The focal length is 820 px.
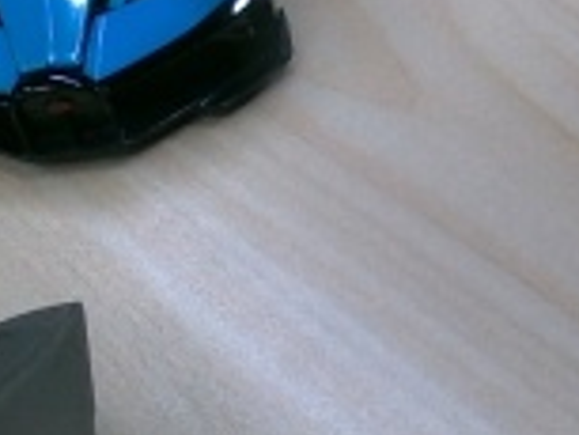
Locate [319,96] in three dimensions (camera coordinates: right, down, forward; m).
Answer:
(0.005, -0.019, 0.135)

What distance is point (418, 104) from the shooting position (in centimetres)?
13.2

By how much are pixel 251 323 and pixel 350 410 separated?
18 millimetres

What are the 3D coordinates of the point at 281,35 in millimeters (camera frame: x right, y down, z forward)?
(-1, -29, 137)

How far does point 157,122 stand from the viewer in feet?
0.42

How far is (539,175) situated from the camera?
123 mm

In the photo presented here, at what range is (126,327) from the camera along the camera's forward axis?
11.3cm

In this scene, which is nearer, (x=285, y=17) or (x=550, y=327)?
(x=550, y=327)

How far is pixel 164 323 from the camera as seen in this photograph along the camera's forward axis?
4.46 inches

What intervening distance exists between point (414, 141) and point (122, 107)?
0.04 meters

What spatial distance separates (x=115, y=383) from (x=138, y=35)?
5.2cm

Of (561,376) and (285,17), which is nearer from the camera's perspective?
(561,376)

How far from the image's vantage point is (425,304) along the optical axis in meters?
0.11

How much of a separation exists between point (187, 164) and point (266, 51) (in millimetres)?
23

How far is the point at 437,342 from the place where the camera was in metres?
0.11

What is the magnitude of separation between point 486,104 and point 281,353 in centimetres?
5.3

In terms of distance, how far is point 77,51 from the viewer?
124 millimetres

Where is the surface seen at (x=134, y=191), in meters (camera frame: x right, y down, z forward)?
(-0.023, -0.004, 0.126)

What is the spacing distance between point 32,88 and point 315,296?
0.05 m

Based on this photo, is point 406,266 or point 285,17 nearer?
point 406,266

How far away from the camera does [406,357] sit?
0.11m
